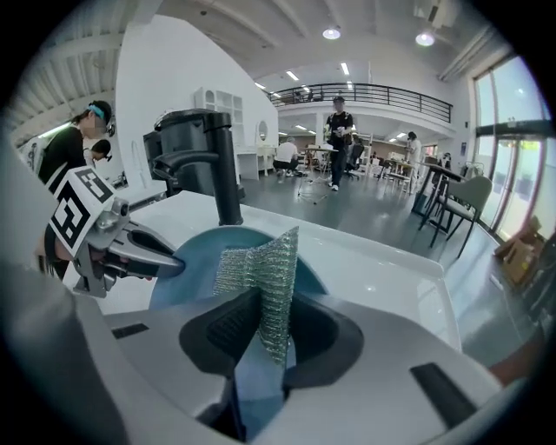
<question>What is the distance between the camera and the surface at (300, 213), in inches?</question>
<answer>55 in</answer>
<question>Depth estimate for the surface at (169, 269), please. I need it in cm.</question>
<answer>14 cm</answer>
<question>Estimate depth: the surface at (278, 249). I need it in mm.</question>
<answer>83 mm</answer>
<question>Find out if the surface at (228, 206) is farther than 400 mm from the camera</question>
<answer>no</answer>
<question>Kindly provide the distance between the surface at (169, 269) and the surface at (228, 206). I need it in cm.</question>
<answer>12 cm</answer>
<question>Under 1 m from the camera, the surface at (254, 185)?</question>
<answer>no</answer>
